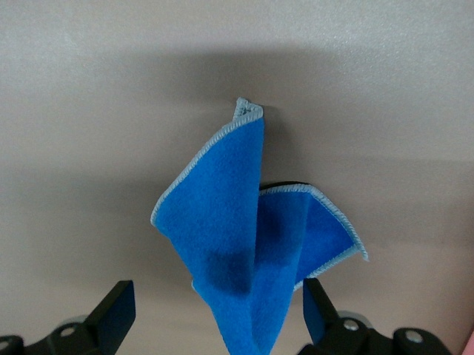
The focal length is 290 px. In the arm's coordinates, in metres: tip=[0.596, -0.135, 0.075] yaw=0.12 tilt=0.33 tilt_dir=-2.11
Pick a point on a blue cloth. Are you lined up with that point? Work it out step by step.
Blue cloth: pixel (249, 243)
Spot straight below the gripper: (222, 276)
Gap right in the picture ≈ 0.014 m
Gap up in the picture ≈ 0.016 m
Picture right, in the arm's axes = (cos(yaw), sin(yaw)) = (cos(0.12), sin(0.12)) = (0.993, 0.120)
Picture up, in the arm's axes = (-sin(yaw), cos(yaw)) = (-0.120, 0.993)
Move = gap right × picture right + gap up × picture up = 0.014 × (0.993, 0.120) + 0.016 × (-0.120, 0.993) = (0.012, 0.018) m
Goal = tip + move = (0.596, -0.135) + (0.012, 0.018) = (0.608, -0.117) m
Length of the move = √(0.012² + 0.018²) = 0.022 m
Lined up (within 0.02 m)? 0.022 ≥ 0.02, so no
